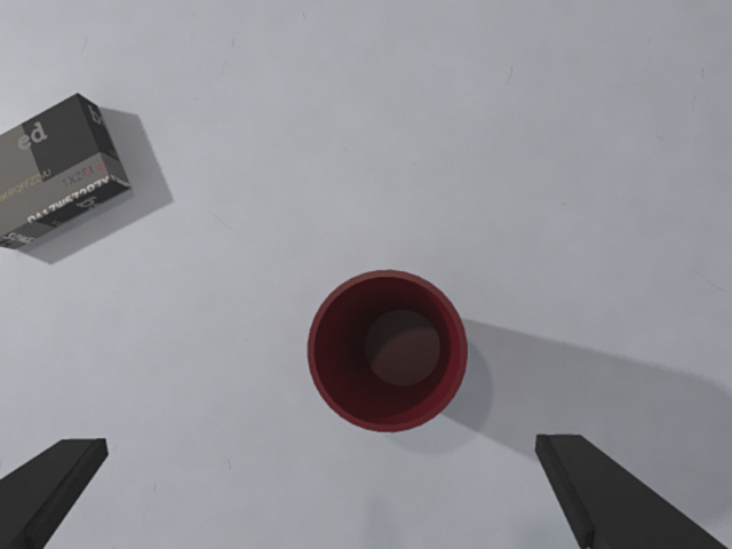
If I'm looking through this camera, how far away is the spot at pixel (247, 64)? Measure in cm. 35.0
I need to know: is the spot at pixel (114, 466) over 20 centimeters from the camera? Return a boolean. true
Quick one: depth of the cup at (387, 350)? Measure in cm. 31.3
Need depth of the spot at pixel (334, 168) from the camera. Measure in cm. 33.4
Please verify whether the lens is less than 80 centimeters from the spot at pixel (45, 388). Return a boolean. true
The box at (56, 170) is how far from the camera? Measure in cm. 33.7
the spot at pixel (245, 207) further than 70 centimeters from cam
Return a boolean. false
